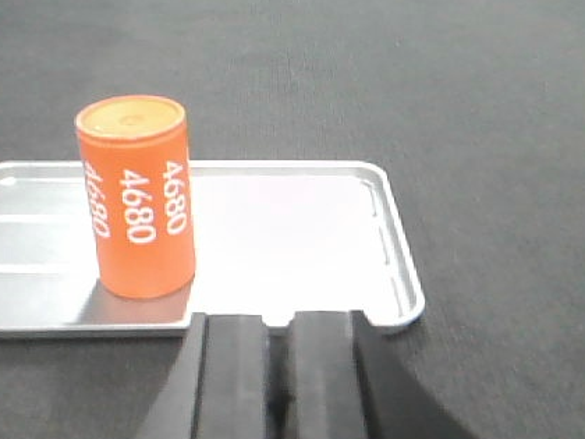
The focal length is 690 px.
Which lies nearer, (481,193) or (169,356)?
(169,356)

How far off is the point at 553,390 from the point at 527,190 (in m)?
0.155

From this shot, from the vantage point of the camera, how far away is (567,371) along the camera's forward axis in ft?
0.939

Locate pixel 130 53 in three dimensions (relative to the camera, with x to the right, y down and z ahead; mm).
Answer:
(-142, -145, 591)

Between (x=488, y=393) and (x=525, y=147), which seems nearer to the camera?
(x=488, y=393)

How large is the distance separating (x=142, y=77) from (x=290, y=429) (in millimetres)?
493

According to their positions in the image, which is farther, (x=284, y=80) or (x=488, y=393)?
(x=284, y=80)

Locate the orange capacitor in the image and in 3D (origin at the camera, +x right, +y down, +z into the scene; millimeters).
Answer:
(135, 197), at (-66, -9, 286)

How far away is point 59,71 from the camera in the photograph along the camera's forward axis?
0.552m

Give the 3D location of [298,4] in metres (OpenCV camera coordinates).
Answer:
(0.007, -0.229, 0.720)

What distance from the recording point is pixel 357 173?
410 mm

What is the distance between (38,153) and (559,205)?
1.035ft

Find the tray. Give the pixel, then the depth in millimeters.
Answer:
[284, 227], 366 millimeters

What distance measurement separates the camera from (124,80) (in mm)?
540

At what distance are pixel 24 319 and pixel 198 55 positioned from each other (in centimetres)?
34.6

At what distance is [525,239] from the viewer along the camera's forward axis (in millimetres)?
364

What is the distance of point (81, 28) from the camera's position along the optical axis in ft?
2.120

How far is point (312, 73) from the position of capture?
0.560 meters

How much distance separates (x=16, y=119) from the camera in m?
0.476
